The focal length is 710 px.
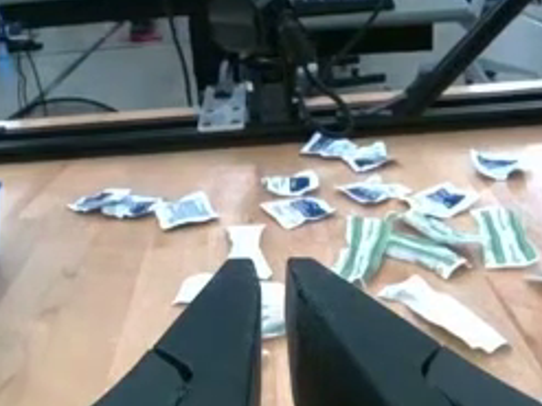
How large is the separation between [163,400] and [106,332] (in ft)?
1.296

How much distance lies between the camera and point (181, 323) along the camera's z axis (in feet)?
0.270

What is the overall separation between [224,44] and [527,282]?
38.9 centimetres

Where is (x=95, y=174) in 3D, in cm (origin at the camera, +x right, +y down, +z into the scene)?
(-17.9, -2.9, 70.9)

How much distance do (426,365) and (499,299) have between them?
1.328ft

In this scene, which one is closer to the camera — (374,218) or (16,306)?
(16,306)

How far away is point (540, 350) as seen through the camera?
407 millimetres

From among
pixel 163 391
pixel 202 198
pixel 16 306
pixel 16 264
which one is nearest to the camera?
pixel 163 391

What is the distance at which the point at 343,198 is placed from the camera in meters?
0.616

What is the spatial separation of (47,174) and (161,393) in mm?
692

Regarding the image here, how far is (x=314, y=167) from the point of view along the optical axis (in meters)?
0.688

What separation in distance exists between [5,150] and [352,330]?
0.769 m

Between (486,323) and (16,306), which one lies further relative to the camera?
(16,306)

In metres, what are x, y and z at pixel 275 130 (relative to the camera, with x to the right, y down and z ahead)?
(0.003, -0.078, 0.761)

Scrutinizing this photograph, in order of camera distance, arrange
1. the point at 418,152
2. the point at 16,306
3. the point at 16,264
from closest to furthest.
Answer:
the point at 16,306 → the point at 16,264 → the point at 418,152

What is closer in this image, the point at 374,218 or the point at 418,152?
the point at 374,218

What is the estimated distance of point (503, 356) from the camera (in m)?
0.404

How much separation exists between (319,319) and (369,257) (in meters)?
0.427

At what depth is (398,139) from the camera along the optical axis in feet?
2.451

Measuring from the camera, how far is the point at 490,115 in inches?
30.20

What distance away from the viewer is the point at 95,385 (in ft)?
1.298

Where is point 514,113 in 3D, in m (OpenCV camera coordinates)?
(0.252, -0.095, 0.766)

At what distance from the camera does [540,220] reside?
554 mm
